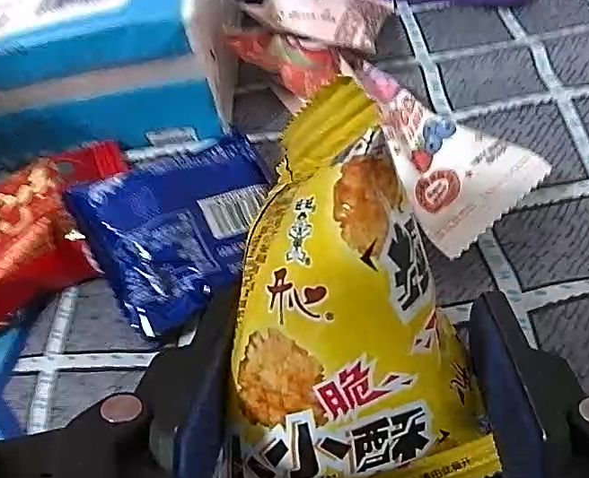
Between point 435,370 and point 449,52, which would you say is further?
point 449,52

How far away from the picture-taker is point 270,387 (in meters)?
0.09

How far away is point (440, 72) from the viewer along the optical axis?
0.19 m

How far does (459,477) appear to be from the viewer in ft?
0.30

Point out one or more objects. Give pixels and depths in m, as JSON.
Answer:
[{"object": "yellow packet", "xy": [341, 325], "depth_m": 0.087}, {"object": "blue wrapper", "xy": [171, 227], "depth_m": 0.148}, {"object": "red packet", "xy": [27, 236], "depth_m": 0.152}, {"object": "blue-and-white box", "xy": [54, 56], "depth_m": 0.160}]

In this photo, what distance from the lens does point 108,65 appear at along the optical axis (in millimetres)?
164

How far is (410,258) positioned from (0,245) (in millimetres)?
128

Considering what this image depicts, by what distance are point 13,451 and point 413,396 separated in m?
0.07

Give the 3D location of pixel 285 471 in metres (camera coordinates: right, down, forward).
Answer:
(-0.002, 0.040, 0.089)

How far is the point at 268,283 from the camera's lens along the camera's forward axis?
92 mm

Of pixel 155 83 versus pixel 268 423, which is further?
pixel 155 83

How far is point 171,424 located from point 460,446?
50 millimetres

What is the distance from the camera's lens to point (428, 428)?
8.9cm

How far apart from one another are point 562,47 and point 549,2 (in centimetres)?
3.5

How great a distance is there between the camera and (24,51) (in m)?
0.16

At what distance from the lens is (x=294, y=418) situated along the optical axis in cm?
8.8

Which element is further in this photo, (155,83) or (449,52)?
(449,52)

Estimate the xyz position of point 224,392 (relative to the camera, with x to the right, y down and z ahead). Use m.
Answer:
(-0.013, 0.027, 0.095)
